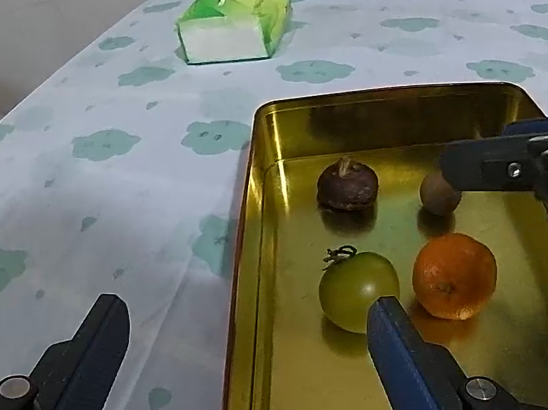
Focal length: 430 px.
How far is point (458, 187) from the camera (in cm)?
15.0
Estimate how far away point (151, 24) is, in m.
0.591
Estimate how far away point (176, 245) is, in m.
0.257
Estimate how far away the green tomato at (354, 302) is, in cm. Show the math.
Actual size ≈ 3.6 cm
Edges: (346, 331), (369, 252)
Apparent size = √((369 - 346)² + (331 - 252)²) = 82 px
Depth = focal length × actual size / apparent size = 430 × 3.6 / 82 = 18.9 cm
